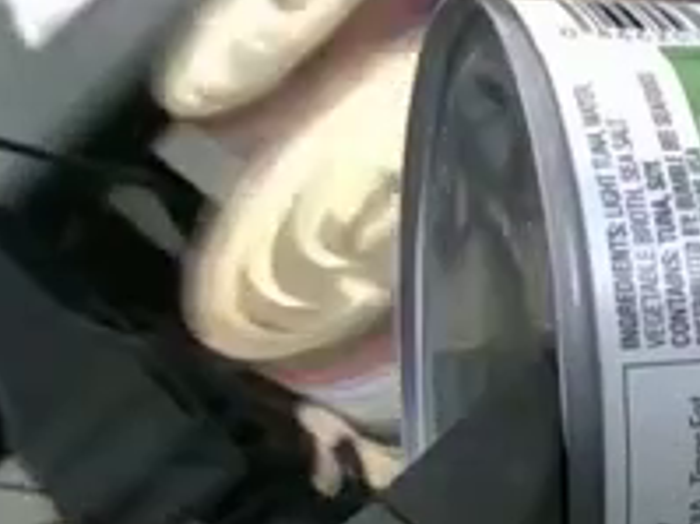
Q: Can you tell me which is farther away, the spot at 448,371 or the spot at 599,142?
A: The spot at 448,371
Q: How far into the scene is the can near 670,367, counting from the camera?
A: 90 millimeters
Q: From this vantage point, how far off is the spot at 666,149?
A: 95 millimeters
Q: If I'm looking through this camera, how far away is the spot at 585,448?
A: 90 millimeters
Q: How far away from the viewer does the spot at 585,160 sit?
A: 95 millimeters
